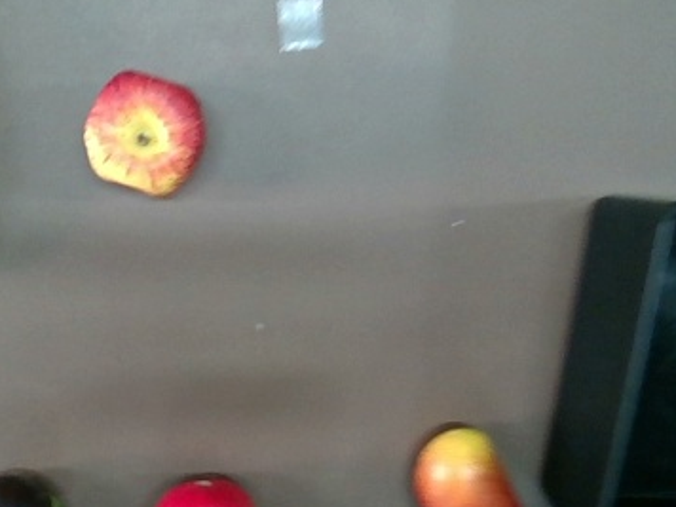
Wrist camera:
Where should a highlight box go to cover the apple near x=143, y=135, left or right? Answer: left
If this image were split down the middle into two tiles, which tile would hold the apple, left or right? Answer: left
